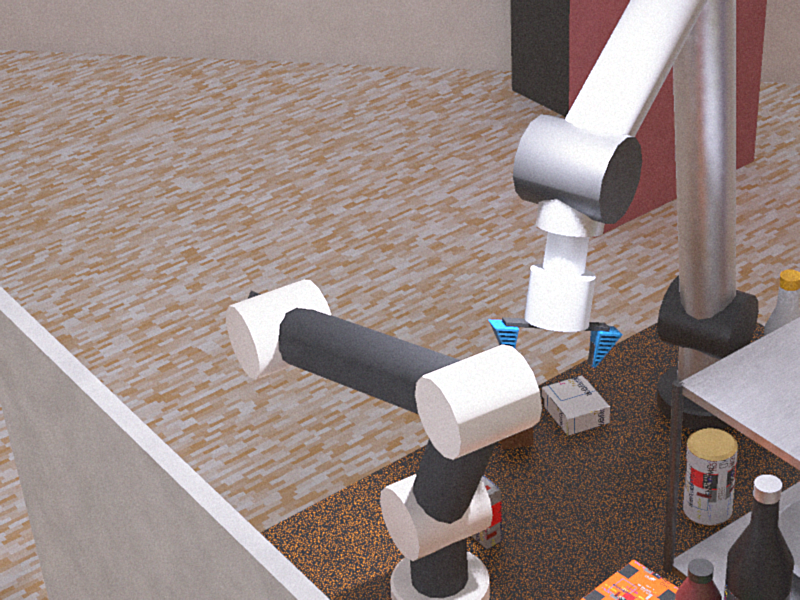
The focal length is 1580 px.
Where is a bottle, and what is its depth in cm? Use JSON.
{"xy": [761, 551], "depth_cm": 179.1}
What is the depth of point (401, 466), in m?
2.290
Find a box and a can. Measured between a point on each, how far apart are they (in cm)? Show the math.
Box: pixel (575, 405), depth ≈ 233.5 cm
Can: pixel (710, 476), depth ≈ 209.8 cm
Gap across the image ≈ 17.2 cm
Depth gap = 233.5 − 209.8 = 23.7 cm
Distance = √(gap across the image² + depth gap²) = √(17.2² + 23.7²) = 29.3 cm
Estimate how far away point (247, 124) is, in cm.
478.6
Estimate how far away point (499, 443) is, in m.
2.321
